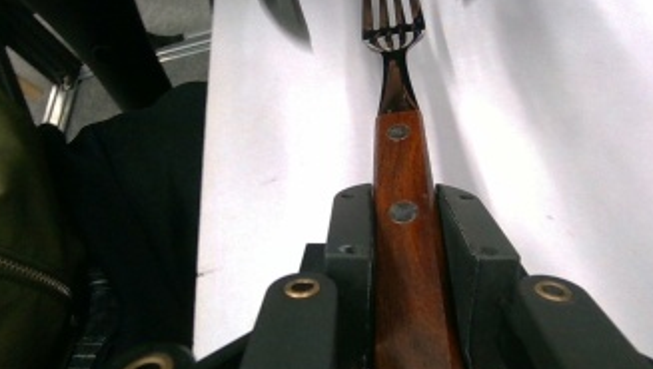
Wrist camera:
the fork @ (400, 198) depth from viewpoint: 0.097 m
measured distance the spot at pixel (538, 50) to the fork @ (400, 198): 0.123 m
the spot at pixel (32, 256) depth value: 0.215 m
